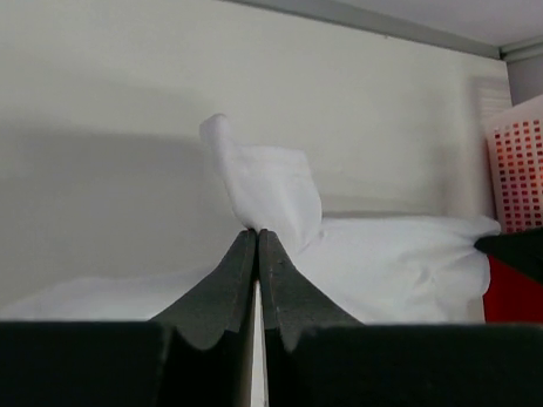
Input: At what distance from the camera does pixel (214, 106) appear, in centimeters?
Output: Approx. 32.8 centimeters.
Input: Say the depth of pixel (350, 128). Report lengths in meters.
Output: Approx. 0.444 meters.
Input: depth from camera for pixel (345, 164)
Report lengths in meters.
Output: Approx. 0.435 meters.
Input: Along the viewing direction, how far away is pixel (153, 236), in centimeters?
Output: Approx. 28.8 centimeters.
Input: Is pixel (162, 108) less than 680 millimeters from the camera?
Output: Yes.
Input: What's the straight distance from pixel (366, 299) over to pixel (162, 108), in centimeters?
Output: Approx. 25.3 centimeters.
